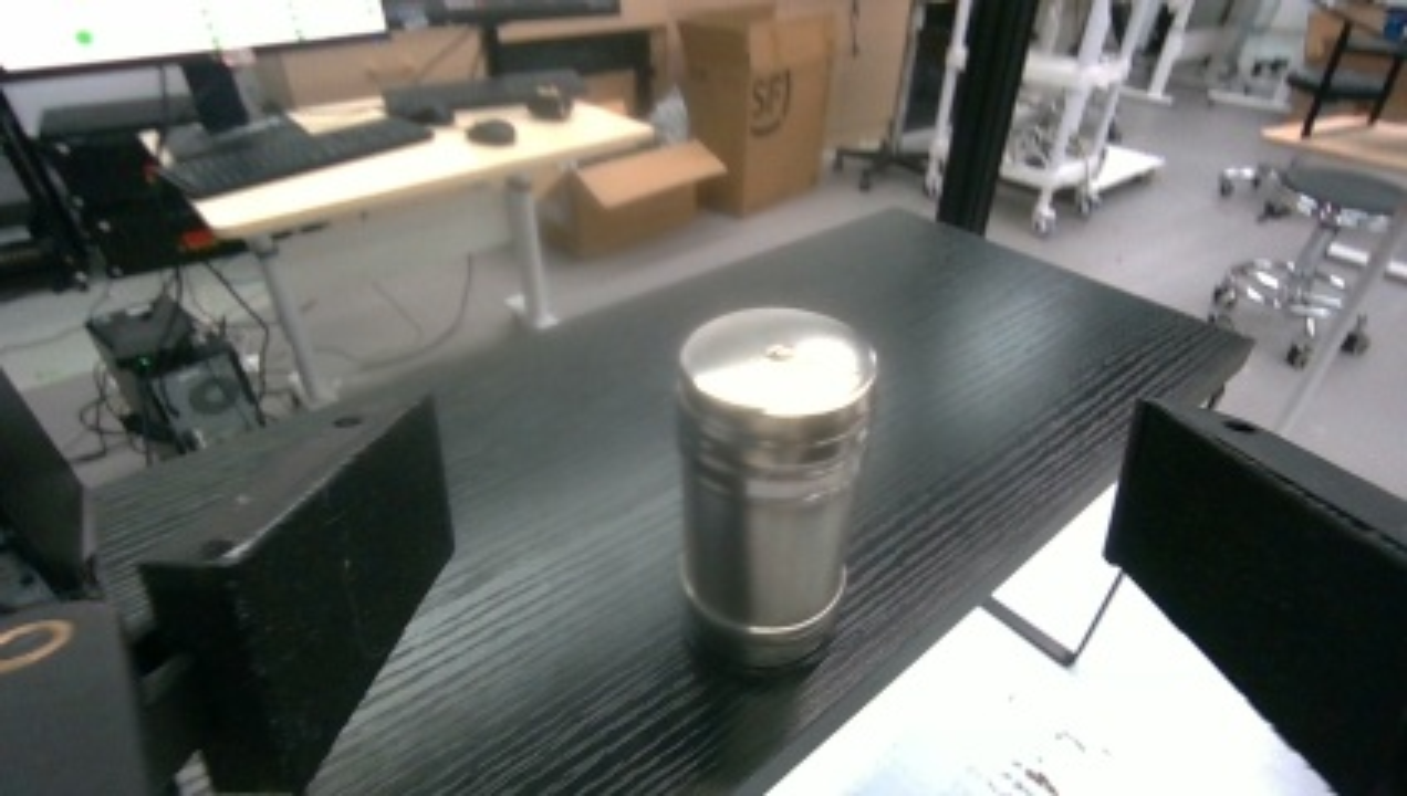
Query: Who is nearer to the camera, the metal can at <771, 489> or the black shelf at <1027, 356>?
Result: The metal can.
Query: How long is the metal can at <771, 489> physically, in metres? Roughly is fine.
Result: ~0.09 m.
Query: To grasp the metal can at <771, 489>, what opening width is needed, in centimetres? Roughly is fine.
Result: ~4 cm.
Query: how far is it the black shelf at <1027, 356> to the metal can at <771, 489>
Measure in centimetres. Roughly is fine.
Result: ~20 cm.
